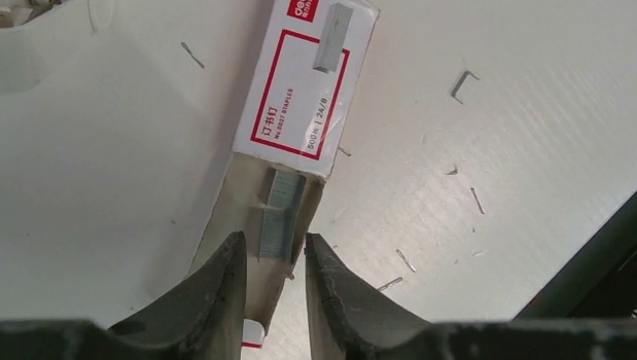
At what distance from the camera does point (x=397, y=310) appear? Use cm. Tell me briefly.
From the lens, point (x=397, y=310) is about 8.4 cm away.

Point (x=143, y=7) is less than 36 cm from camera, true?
Yes

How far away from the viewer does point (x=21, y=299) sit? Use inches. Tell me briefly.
From the lens, point (x=21, y=299) is about 6.2 in away.

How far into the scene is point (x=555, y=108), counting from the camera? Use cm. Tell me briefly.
Seen from the camera, point (x=555, y=108) lies at a depth of 20.4 cm.

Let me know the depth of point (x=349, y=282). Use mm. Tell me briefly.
Seen from the camera, point (x=349, y=282) lies at a depth of 99 mm.

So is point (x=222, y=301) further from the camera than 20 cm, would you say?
No

